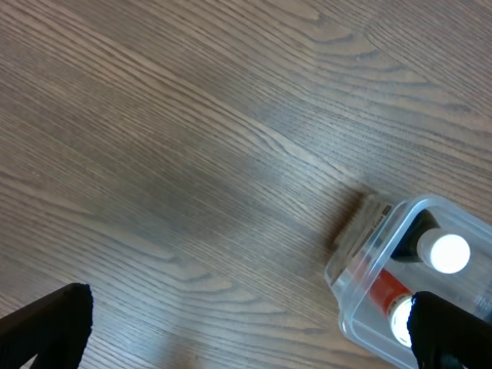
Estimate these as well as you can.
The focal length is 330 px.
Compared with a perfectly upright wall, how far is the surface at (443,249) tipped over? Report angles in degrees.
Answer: 87
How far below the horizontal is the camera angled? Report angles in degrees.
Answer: 83
